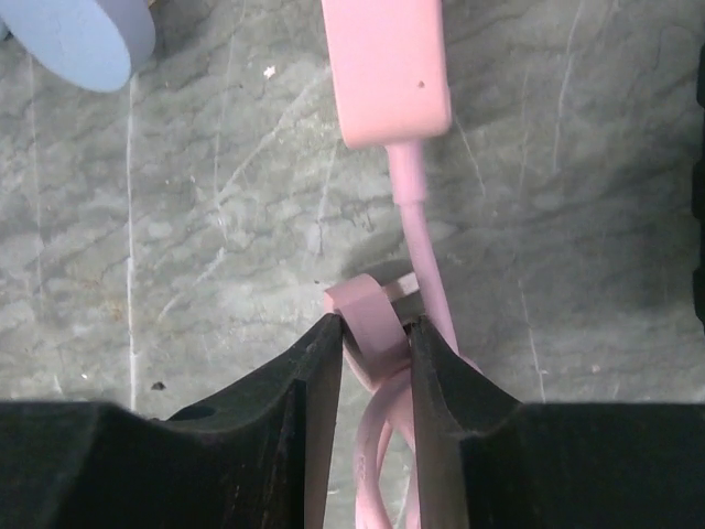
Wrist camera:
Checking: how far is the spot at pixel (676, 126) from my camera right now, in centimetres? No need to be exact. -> 14
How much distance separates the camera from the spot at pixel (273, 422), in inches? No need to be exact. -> 3
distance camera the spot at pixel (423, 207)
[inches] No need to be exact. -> 6
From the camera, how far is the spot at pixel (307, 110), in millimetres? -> 161
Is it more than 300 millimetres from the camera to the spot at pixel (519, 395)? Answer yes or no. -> no
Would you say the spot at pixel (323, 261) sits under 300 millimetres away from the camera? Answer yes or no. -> yes
